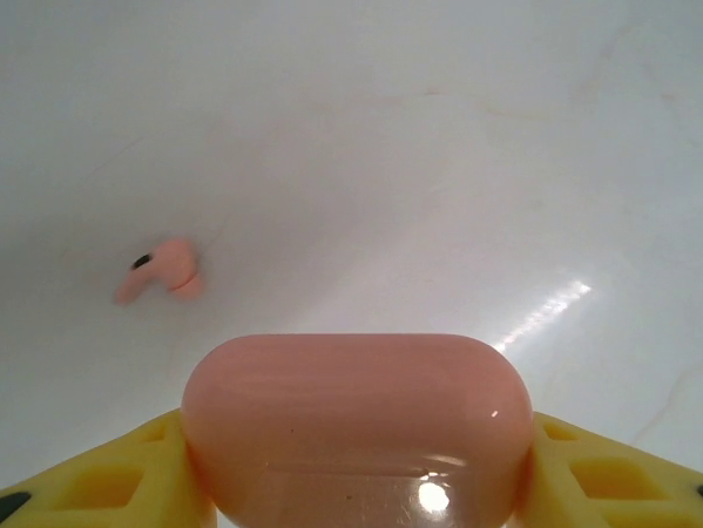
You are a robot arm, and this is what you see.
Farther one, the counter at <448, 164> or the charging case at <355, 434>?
The counter is deeper.
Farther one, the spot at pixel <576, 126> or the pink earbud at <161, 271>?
The spot at pixel <576, 126> is deeper.
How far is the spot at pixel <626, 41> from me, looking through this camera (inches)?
Looks like 7.7 inches.
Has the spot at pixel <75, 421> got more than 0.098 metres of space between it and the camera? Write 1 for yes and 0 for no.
1
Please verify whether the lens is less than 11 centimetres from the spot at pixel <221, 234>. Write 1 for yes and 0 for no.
0
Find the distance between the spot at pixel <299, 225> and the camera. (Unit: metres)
Its depth is about 0.177 metres.
